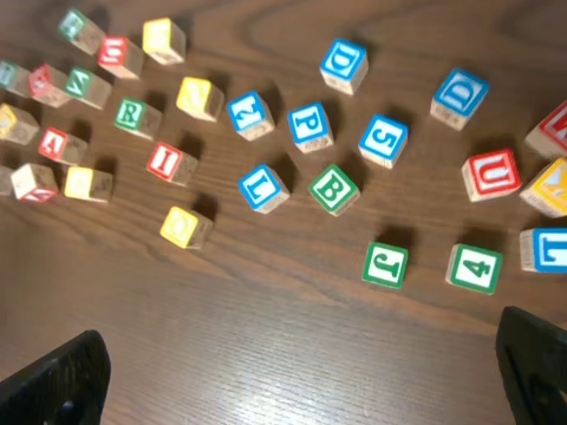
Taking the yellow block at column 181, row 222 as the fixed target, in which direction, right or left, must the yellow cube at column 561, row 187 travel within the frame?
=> Left.
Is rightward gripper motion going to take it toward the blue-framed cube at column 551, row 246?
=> Yes.
